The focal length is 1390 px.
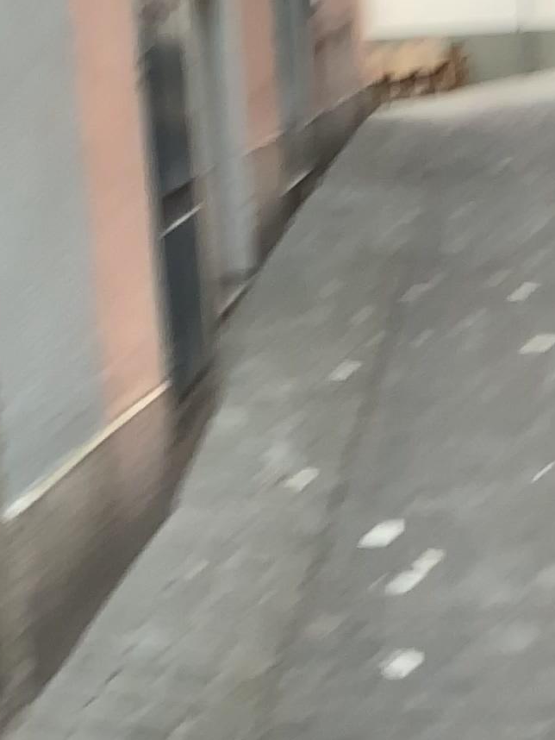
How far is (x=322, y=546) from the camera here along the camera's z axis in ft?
11.4

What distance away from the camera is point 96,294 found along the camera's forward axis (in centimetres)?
315

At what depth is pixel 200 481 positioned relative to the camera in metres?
3.86

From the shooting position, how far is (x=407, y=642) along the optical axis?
297 centimetres

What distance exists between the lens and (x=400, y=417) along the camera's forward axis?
14.4 feet

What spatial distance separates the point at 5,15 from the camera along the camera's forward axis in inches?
105

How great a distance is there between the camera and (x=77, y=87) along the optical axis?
3.04 m

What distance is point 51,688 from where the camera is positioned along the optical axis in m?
2.79

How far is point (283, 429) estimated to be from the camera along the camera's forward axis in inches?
169
